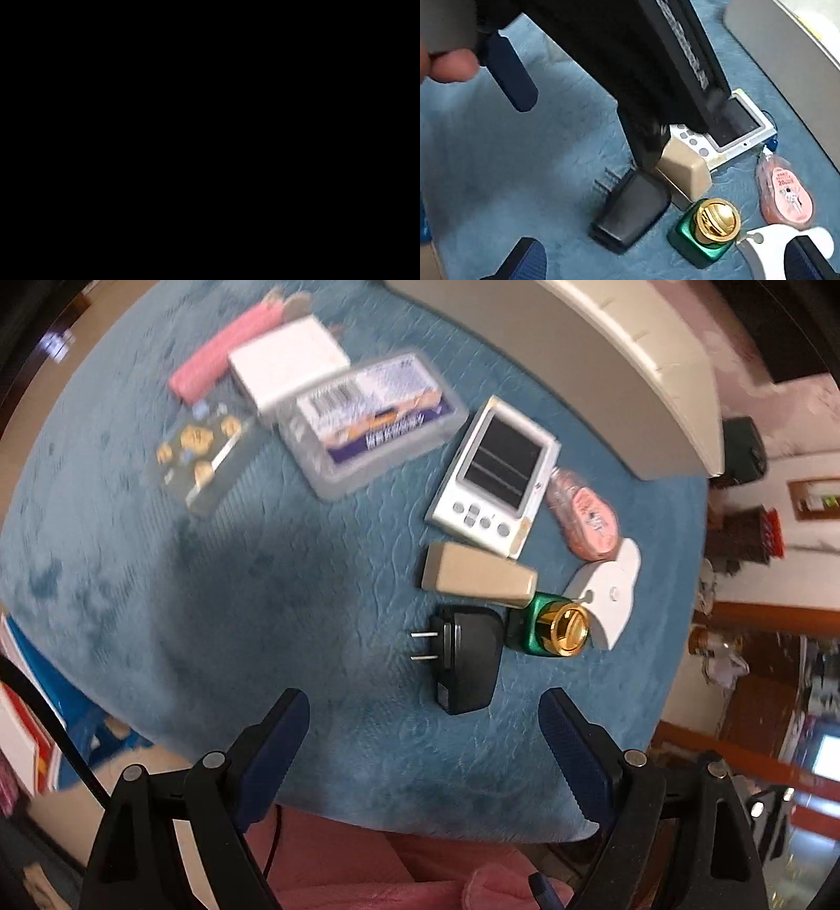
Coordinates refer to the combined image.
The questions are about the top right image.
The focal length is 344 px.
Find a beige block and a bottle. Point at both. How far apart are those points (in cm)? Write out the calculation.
Beige block: at (687, 171), depth ≈ 23.2 cm
Bottle: at (711, 224), depth ≈ 21.2 cm
Difference across the image ≈ 3.5 cm
Depth difference = 23.2 − 21.2 = 2.0 cm
Total distance = √(difference across the image² + depth difference²) = √(3.5² + 2.0²) = 4.0 cm
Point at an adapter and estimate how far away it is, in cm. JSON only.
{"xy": [631, 211], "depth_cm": 22.2}
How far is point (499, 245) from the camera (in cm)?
20.4
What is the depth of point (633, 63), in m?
0.09
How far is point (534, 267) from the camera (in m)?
0.10
